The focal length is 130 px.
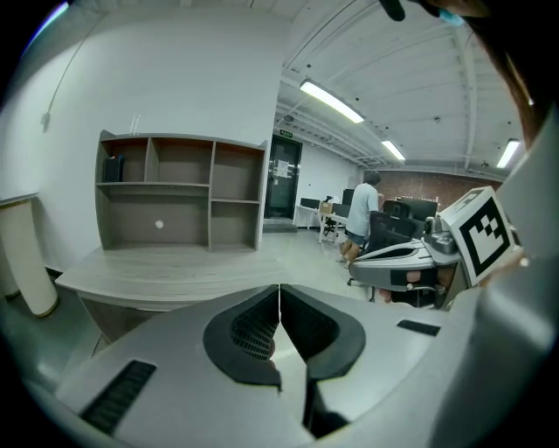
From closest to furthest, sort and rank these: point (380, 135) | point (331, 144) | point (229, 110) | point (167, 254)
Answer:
point (167, 254), point (229, 110), point (380, 135), point (331, 144)

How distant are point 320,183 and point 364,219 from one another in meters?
2.832

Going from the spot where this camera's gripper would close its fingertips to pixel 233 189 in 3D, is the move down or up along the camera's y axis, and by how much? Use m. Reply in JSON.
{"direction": "up", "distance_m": 0.238}

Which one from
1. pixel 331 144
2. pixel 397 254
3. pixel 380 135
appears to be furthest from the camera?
pixel 331 144

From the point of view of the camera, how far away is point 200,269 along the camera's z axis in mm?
477

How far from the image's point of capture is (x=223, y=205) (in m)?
0.710

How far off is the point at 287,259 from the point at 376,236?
1344 millimetres

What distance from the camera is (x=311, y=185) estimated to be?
404.6cm

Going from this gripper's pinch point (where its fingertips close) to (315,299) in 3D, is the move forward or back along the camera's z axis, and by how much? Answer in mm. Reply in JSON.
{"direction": "back", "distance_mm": 35}

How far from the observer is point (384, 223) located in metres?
1.168

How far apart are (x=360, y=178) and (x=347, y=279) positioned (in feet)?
15.801

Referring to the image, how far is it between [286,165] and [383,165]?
12.868ft

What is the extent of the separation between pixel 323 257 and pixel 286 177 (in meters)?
2.535

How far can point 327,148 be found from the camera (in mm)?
3700

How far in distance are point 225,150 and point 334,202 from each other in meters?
2.701

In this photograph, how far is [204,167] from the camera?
613mm

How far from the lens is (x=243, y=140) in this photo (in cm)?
67.7

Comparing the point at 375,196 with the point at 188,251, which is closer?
the point at 188,251

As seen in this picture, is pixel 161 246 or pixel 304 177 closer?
pixel 161 246

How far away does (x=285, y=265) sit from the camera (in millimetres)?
1925

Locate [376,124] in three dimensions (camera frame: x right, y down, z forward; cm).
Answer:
(218.4, -217.2, 213.3)

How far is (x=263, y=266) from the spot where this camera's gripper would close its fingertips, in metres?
0.493

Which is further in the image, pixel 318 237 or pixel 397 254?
pixel 318 237

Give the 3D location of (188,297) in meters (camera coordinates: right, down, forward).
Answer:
(-0.273, 0.229, 0.322)

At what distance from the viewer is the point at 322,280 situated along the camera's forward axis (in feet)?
5.362

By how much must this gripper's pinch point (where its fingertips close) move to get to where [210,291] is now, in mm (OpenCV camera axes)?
(-229, 171, 260)

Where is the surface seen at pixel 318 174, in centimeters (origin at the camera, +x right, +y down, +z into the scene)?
(129.2, -155.4, 405.8)
